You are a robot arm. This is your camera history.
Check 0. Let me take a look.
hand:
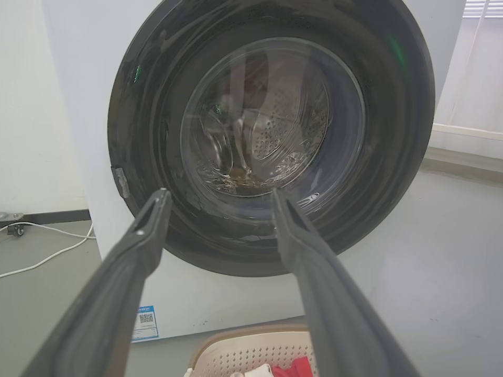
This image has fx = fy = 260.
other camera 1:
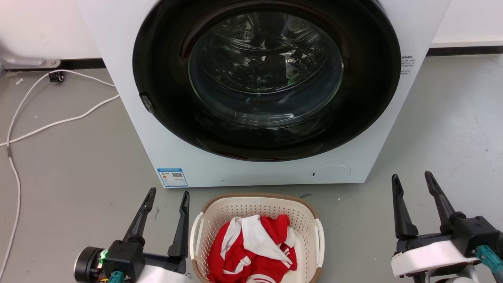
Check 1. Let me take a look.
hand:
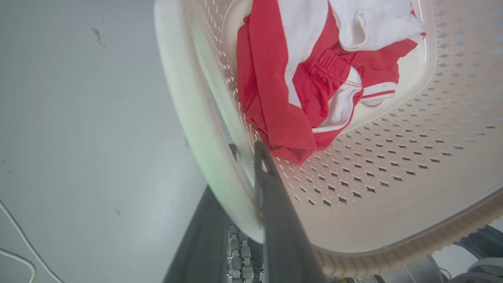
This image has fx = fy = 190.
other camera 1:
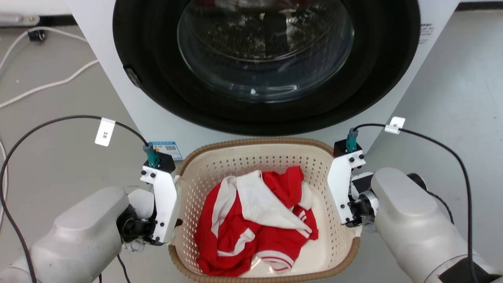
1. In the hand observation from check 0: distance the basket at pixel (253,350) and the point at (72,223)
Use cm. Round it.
94
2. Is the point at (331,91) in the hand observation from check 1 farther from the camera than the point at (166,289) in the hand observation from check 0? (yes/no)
No.
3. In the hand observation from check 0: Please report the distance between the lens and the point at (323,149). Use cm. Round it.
50
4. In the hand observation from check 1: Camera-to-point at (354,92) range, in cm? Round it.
21
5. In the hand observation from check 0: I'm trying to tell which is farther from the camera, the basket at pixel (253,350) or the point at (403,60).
basket at pixel (253,350)
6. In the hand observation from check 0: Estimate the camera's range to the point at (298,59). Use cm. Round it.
38
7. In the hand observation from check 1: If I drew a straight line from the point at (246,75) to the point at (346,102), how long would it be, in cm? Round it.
12
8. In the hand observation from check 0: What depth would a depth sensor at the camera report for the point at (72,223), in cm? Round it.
103
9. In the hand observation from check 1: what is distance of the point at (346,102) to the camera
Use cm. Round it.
21
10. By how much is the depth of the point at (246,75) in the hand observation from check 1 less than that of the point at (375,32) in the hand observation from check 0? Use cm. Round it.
17
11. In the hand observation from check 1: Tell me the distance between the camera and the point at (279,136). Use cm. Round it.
19
